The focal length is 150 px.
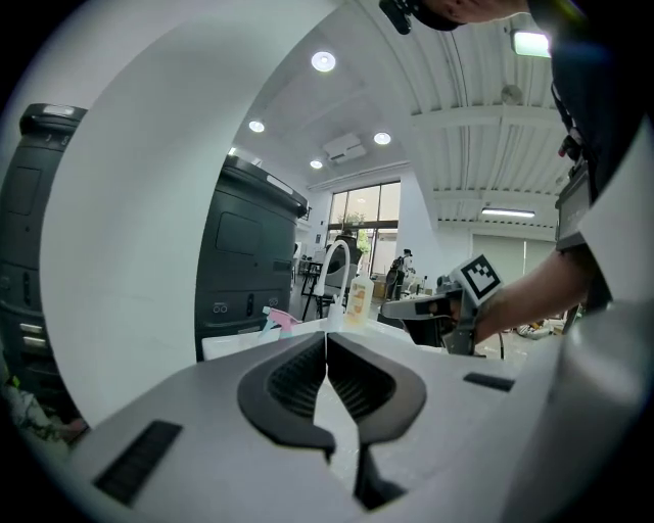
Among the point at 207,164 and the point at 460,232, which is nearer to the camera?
the point at 207,164

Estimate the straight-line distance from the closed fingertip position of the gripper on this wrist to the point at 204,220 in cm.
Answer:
19.7

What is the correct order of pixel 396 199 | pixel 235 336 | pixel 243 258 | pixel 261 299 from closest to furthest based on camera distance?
pixel 235 336
pixel 243 258
pixel 261 299
pixel 396 199

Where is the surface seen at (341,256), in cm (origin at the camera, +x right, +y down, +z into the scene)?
(21.6, -5.4, 216.9)

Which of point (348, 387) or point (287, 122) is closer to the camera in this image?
point (348, 387)

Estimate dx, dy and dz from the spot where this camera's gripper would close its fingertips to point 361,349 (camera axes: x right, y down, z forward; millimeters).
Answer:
(11, -5, -35)

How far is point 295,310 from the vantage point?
2.34m

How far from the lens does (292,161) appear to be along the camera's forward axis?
577.2 centimetres

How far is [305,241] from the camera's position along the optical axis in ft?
24.27

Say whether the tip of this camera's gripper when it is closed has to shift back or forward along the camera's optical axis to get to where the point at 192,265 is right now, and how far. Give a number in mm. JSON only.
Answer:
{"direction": "forward", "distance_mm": 43}

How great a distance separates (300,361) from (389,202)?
6.41m

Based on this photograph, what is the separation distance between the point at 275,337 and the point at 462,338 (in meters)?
0.47

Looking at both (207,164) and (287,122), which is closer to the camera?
(207,164)

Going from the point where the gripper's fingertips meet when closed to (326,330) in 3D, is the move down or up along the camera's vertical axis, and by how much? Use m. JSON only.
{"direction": "down", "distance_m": 0.222}

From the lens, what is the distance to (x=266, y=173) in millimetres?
454

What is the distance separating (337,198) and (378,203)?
2.15 meters

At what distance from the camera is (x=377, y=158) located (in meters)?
4.99

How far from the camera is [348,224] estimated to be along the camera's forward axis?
21.691ft

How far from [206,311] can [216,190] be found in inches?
14.79

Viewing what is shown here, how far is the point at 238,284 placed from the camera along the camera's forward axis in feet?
1.59

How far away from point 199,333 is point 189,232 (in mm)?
420

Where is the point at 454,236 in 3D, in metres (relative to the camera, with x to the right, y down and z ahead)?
(3.966, -0.755, 3.959)

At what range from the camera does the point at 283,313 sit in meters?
0.34

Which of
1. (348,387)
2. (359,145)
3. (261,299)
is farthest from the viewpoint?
(359,145)

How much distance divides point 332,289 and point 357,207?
17.937 ft

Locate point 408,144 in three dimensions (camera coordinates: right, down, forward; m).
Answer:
(1.080, -1.540, 1.610)

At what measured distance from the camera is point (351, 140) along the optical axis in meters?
4.33
